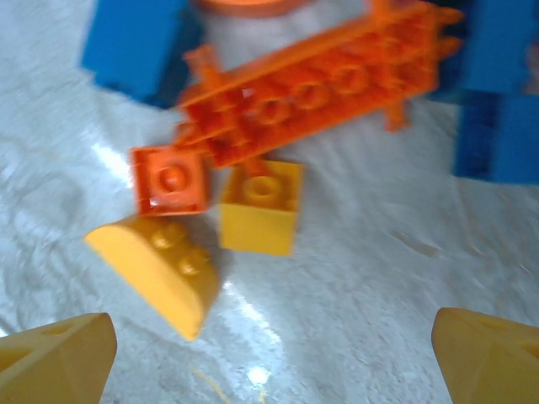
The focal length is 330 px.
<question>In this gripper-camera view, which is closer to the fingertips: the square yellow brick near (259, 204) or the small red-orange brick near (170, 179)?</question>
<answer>square yellow brick</answer>
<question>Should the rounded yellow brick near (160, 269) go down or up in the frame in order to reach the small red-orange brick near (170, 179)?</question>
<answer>up</answer>
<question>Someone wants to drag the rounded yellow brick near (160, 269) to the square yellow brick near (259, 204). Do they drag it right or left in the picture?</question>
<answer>right</answer>
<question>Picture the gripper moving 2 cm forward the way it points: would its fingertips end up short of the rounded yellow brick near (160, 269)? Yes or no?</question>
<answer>Yes.</answer>
